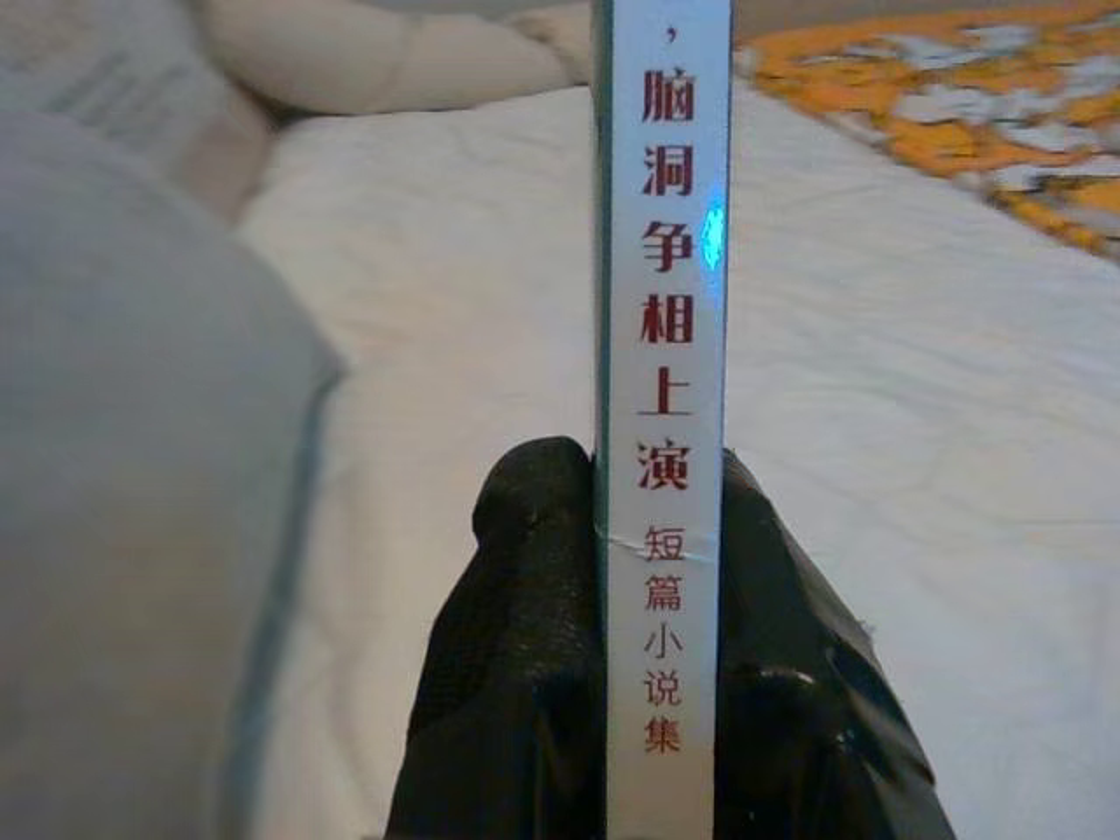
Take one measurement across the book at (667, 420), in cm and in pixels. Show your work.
True size ~ 1.1 cm
Endpoints: (597, 420), (723, 420)
Size in the image = 723 - 597 = 126 px
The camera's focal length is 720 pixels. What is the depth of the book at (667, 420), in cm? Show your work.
Distance = focal length * true size / size in the image = 720 * 1.1 / 126 = 6.3 cm
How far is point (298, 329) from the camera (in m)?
0.449
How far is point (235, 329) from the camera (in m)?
0.372
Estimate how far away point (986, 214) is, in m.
0.678
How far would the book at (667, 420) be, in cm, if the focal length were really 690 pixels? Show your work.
Distance = focal length * true size / size in the image = 690 * 1.1 / 126 = 6.0 cm
